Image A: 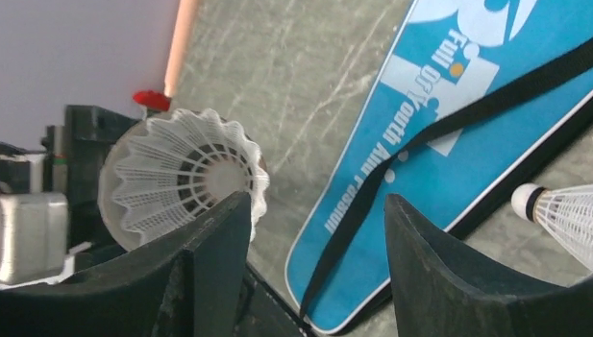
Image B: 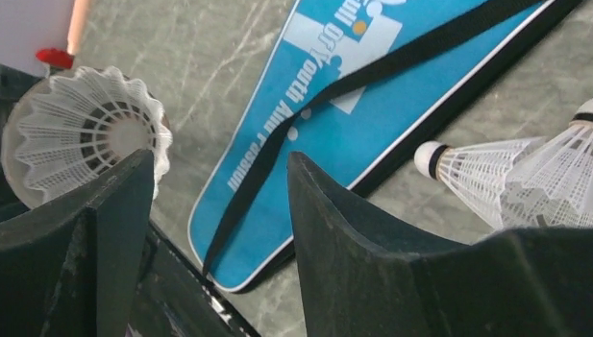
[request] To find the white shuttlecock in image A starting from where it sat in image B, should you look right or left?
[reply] Right
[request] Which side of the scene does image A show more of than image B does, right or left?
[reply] Left
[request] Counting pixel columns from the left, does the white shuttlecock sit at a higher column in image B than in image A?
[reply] No
